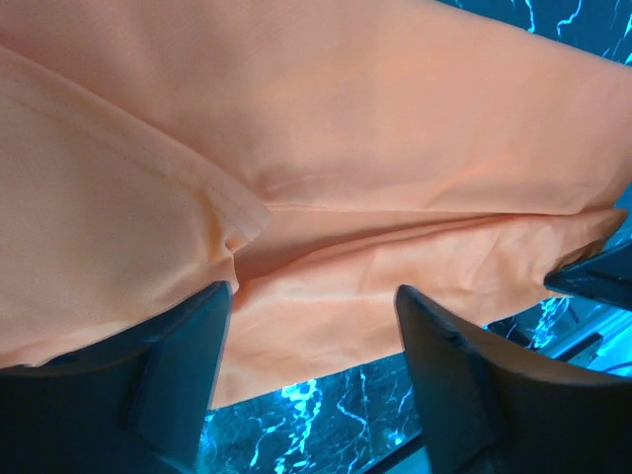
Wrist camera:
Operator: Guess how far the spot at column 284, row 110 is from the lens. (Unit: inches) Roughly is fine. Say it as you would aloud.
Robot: seven inches
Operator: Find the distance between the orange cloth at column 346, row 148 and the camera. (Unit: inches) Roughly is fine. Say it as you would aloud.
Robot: seven inches
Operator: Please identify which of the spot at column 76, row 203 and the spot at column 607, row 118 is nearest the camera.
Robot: the spot at column 76, row 203
